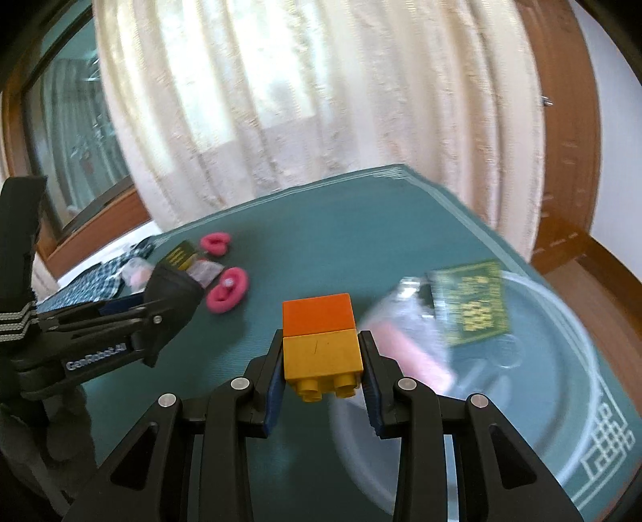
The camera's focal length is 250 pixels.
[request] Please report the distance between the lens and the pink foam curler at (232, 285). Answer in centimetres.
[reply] Approximately 31.5 cm
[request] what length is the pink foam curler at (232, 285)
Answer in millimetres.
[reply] Approximately 72 mm
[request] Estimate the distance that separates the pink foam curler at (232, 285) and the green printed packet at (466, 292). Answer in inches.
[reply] Approximately 10.8 in
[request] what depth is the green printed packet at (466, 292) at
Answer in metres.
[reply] Approximately 0.178 m
